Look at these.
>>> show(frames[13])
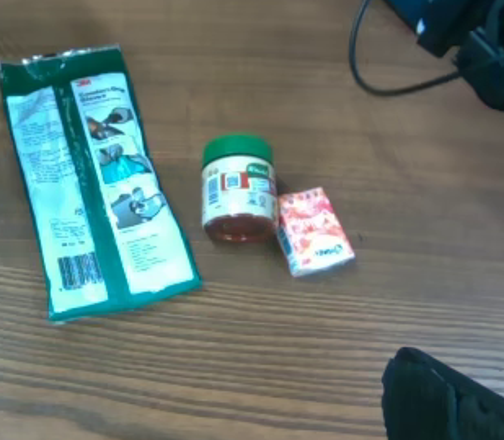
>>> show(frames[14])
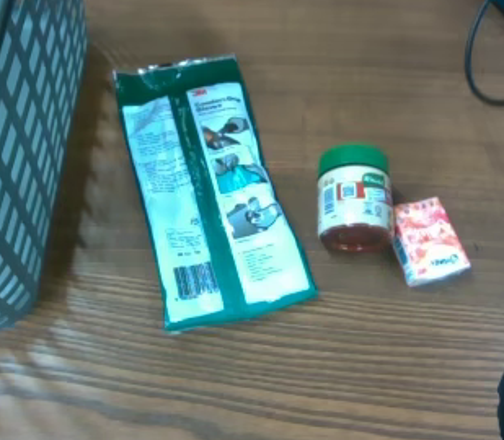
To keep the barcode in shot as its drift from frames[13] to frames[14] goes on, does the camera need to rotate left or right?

Right

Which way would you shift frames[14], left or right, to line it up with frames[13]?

Left

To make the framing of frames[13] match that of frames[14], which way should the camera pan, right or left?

Left

